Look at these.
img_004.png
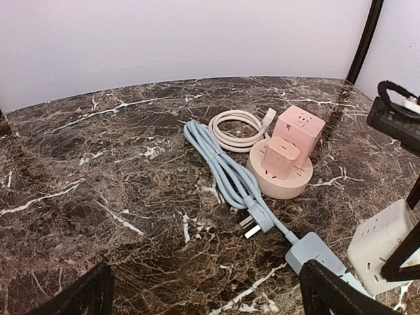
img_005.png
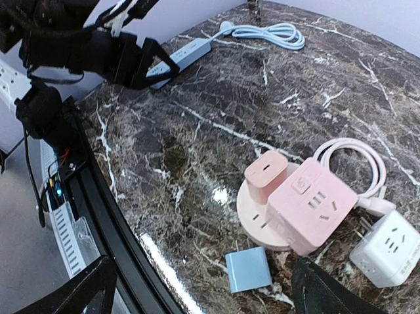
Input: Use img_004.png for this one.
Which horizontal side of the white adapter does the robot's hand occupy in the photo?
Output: Left
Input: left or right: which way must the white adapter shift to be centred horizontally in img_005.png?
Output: Left
